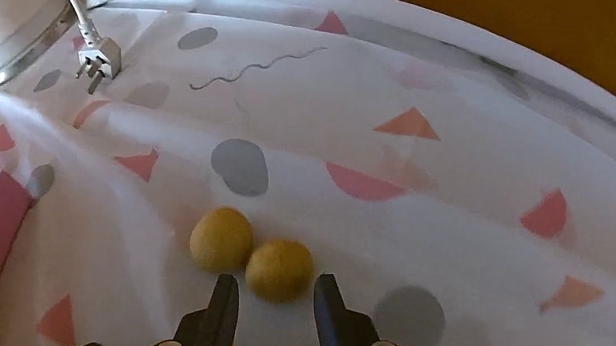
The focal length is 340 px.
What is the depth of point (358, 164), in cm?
16.6
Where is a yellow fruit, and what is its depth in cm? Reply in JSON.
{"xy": [279, 269], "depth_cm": 12.6}
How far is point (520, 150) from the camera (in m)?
0.15
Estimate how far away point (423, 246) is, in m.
0.13
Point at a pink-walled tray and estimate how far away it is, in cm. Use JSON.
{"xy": [3, 226], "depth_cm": 15.3}
